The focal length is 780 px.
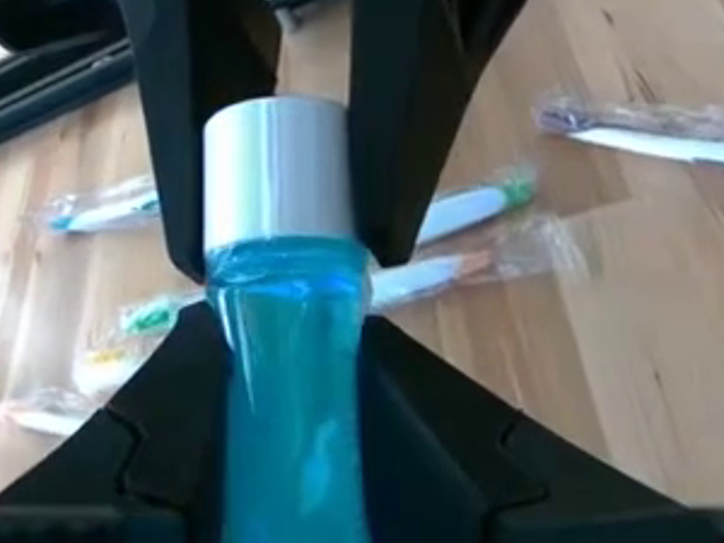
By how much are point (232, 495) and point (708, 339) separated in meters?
0.215

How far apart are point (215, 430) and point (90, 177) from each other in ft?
1.310

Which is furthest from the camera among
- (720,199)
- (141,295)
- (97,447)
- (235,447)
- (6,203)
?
(6,203)

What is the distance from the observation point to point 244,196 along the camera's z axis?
0.314 ft

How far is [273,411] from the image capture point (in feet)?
0.288

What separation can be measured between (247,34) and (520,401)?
0.177 metres

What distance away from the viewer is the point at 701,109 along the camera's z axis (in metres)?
0.312

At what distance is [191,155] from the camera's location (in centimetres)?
10.7

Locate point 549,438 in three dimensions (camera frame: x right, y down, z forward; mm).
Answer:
(16, 15, 76)

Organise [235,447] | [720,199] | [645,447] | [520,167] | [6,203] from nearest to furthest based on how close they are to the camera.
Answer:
[235,447], [645,447], [720,199], [520,167], [6,203]

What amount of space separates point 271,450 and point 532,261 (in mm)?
229

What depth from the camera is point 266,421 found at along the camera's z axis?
8.7cm

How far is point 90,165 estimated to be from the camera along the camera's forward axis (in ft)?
1.479

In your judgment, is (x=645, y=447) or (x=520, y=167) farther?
(x=520, y=167)

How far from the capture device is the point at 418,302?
312 millimetres

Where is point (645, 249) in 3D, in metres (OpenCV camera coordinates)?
(0.095, -0.008, 0.289)

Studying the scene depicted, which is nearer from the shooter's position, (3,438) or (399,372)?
(399,372)

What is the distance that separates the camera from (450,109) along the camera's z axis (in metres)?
0.114

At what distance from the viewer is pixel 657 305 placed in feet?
0.910

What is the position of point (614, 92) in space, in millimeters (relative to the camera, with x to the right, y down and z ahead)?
(98, -72, 331)

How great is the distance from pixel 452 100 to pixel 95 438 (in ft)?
0.233

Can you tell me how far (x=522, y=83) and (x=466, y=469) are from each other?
305mm

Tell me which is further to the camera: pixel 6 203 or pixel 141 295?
pixel 6 203
